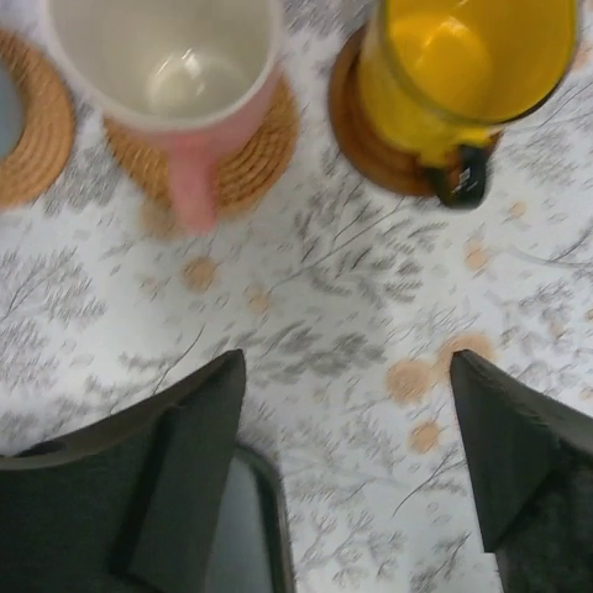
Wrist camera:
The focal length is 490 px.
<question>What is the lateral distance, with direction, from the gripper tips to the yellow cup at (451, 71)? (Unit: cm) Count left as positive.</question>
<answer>-5.8</answer>
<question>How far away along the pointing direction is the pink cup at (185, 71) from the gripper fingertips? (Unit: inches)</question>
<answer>7.3</answer>
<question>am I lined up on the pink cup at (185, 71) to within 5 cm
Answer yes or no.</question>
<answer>No</answer>
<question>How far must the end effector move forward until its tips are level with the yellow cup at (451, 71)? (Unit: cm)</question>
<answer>19.8</answer>
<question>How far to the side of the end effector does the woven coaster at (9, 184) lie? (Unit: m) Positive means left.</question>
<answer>0.184</answer>
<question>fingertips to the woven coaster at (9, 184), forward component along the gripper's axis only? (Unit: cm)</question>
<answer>13.2</answer>
